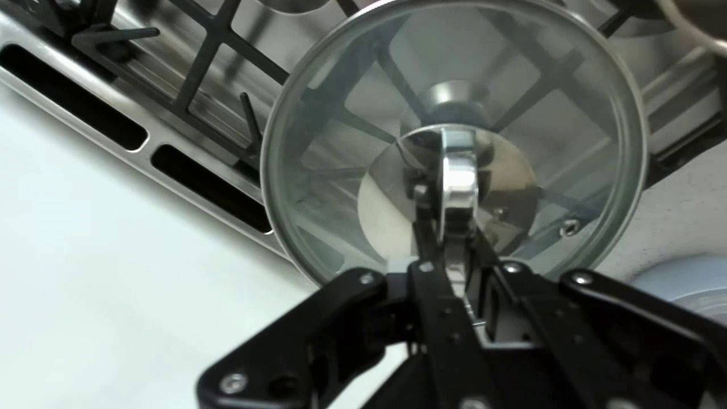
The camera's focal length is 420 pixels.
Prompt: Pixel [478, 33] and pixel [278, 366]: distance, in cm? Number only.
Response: 14.7

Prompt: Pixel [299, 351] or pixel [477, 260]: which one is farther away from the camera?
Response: pixel [477, 260]

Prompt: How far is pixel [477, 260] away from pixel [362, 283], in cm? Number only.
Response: 4.4

